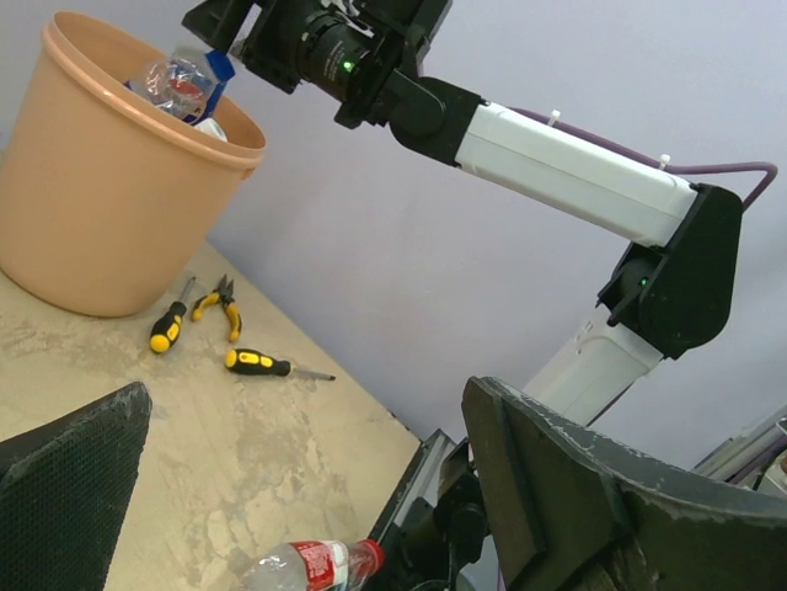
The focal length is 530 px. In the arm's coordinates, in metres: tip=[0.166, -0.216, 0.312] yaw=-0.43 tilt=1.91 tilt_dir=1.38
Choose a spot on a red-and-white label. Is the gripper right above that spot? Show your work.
Red-and-white label: pixel (322, 554)
Going straight down, the gripper lands: below the picture
Error right in the picture ≈ 0.156 m
Error up in the picture ≈ 0.181 m
Picture right, in the arm's axes = (cos(yaw), sin(yaw)) = (cos(-0.43), sin(-0.43)) = (0.909, -0.417)
Picture up, in the arm's axes = (-sin(yaw), cos(yaw)) = (0.417, 0.909)
Move = error right × picture right + error up × picture up = 0.156 × (0.909, -0.417) + 0.181 × (0.417, 0.909) = (0.217, 0.099) m
Target = tip + move = (0.166, -0.216) + (0.217, 0.099) = (0.383, -0.117) m
Length of the move = √(0.217² + 0.099²) = 0.239 m
Lined up (within 0.02 m)? 0.239 ≥ 0.02, so no
